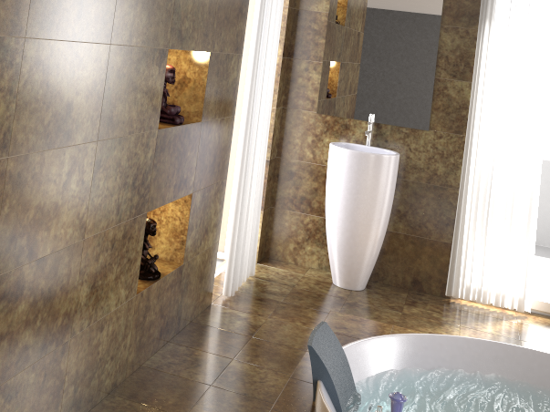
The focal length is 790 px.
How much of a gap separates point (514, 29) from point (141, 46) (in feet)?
10.1

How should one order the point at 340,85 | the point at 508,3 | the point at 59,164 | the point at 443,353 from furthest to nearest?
the point at 340,85, the point at 508,3, the point at 443,353, the point at 59,164

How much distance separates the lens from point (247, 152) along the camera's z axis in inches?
188

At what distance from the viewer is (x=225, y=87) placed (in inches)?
169

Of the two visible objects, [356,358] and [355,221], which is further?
[355,221]

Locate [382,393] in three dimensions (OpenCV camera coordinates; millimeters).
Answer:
(446, 762, 3757)

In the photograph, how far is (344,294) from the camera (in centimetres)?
537

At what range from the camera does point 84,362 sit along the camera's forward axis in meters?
3.19

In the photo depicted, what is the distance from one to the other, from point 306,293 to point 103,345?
2.10 metres

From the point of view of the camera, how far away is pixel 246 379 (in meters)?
3.87

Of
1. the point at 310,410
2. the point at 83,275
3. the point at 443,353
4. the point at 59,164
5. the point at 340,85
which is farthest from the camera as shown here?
the point at 340,85

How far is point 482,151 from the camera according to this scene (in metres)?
5.41

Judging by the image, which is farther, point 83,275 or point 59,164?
point 83,275

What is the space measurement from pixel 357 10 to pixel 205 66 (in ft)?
6.24

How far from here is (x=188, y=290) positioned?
430 centimetres

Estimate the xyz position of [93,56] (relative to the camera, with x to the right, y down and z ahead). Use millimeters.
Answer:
(-633, -503, 2704)

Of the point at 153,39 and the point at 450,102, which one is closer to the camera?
the point at 153,39

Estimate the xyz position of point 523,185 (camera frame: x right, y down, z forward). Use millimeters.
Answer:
(1589, -152, 5394)

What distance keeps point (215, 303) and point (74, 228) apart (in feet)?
6.63

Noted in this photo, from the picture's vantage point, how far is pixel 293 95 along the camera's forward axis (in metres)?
5.69

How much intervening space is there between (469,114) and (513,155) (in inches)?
14.7

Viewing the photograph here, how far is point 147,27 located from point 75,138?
2.12ft

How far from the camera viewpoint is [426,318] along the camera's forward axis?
5171 millimetres
